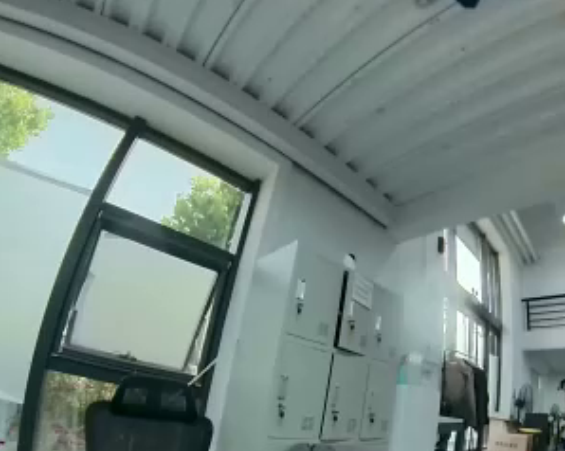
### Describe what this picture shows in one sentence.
A tilted indoor view shows a room with a ribbed ceiling, large dark-framed windows, a block of lockers and the back of a black chair.

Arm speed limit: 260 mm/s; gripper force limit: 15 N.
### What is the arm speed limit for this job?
The arm speed limit is 260 mm/s.

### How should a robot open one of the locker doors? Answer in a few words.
Unlock it, then pull the handle gently.

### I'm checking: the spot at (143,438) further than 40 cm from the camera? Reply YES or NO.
YES.

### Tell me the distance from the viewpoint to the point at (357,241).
232 cm.

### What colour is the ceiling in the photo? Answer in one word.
White

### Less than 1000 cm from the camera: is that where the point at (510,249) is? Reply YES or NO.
YES.

